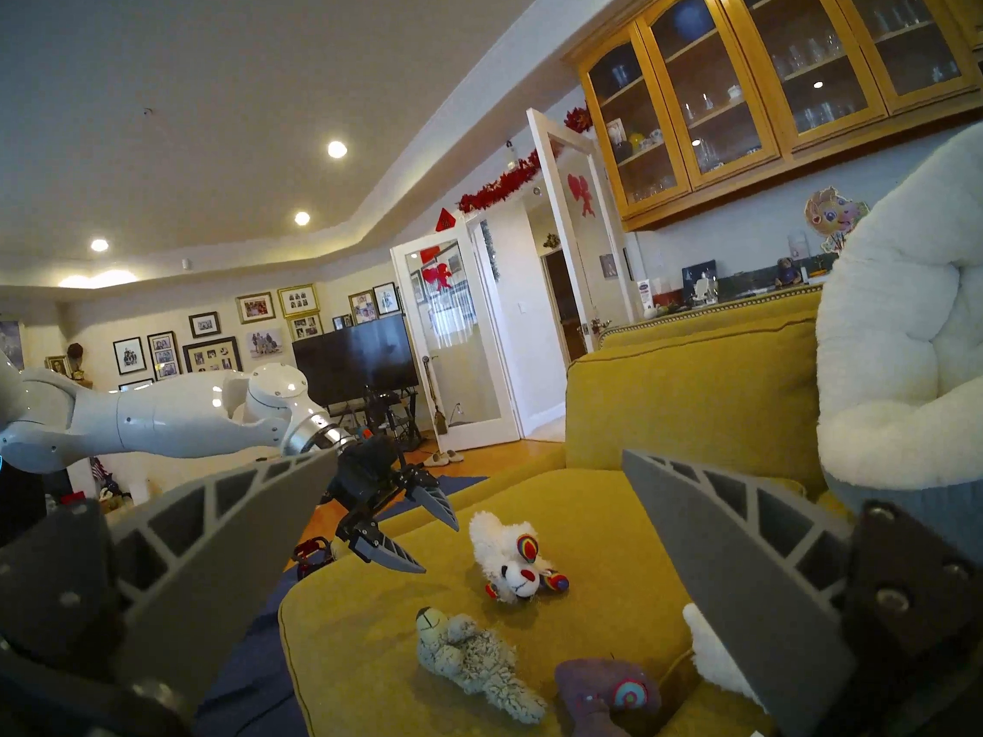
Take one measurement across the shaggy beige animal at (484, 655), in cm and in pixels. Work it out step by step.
True size ≈ 5.4 cm
Edge pixels: (464, 691), (497, 635)
Size in the image = √((497 - 464)² + (691 - 635)²) = 65 px
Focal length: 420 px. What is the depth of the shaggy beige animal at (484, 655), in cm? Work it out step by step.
Depth = focal length × true size / size in the image = 420 × 5.4 / 65 = 34.9 cm
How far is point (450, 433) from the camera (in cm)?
404.8
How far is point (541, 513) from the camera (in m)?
0.69
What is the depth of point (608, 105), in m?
2.16
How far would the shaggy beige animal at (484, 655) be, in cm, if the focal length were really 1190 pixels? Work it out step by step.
Depth = focal length × true size / size in the image = 1190 × 5.4 / 65 = 98.9 cm
